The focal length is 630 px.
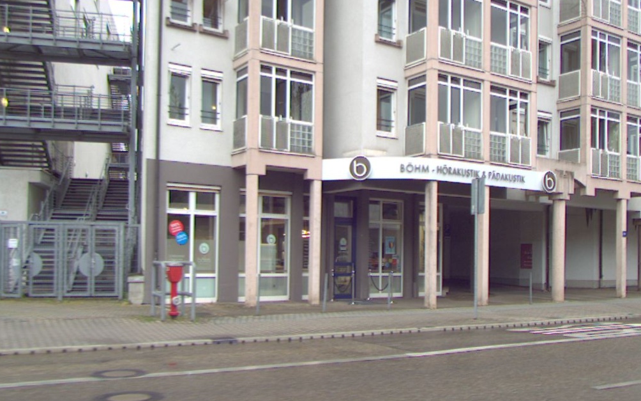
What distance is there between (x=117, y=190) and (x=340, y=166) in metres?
15.1

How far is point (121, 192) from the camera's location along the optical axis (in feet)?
92.2

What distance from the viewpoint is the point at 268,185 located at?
19.7 m

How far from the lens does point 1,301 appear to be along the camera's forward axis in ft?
52.8

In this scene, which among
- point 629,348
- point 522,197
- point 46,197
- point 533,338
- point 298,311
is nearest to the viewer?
point 629,348

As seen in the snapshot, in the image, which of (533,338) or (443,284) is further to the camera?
(443,284)

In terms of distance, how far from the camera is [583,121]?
75.6 feet

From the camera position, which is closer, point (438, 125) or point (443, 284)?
point (438, 125)

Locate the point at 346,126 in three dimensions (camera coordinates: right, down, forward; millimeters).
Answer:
(780, -2151, 19422)

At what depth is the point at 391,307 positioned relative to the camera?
56.8ft

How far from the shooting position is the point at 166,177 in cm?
1784

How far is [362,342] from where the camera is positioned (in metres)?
11.7

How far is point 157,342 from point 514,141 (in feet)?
46.4

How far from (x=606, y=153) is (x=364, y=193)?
962cm

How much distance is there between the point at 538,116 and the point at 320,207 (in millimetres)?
9295

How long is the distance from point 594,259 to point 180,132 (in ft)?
66.1

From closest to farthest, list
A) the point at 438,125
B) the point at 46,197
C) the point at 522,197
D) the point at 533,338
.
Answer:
the point at 533,338 → the point at 438,125 → the point at 522,197 → the point at 46,197

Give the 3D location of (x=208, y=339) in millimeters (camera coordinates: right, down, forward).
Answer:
(-2117, 2511, 11705)

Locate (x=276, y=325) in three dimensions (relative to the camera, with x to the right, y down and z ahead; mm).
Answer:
(-964, 2590, 13430)

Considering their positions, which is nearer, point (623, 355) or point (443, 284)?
point (623, 355)

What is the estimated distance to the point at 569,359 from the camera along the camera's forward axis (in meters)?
9.54

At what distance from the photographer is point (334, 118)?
19991 millimetres

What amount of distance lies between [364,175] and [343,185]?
37.6 inches
